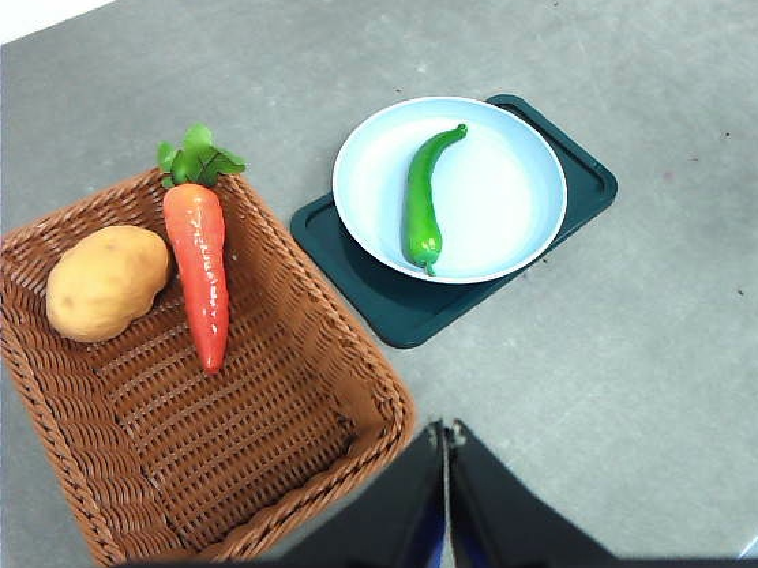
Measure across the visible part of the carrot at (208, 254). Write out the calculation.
Real size: about 17.8 cm
Edge pixels: (197, 124), (219, 368)
Size in the image = sqrt((219 - 197)^2 + (368 - 124)^2) = 245 px
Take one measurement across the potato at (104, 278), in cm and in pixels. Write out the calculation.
Real size: about 6.3 cm
Edge pixels: (77, 244), (135, 318)
Size in the image = sqrt((135 - 77)^2 + (318 - 244)^2) = 94 px
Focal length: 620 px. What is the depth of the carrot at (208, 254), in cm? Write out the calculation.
Depth = focal length * real size / size in the image = 620 * 17.8 / 245 = 45.0 cm
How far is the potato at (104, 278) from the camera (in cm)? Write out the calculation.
Depth = focal length * real size / size in the image = 620 * 6.3 / 94 = 41.6 cm
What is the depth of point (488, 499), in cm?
9.4
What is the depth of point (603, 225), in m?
0.539
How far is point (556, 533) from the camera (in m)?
0.084
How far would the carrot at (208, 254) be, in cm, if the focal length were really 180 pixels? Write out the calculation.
Depth = focal length * real size / size in the image = 180 * 17.8 / 245 = 13.1 cm
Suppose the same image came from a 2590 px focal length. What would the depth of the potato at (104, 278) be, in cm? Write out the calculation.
Depth = focal length * real size / size in the image = 2590 * 6.3 / 94 = 173.6 cm
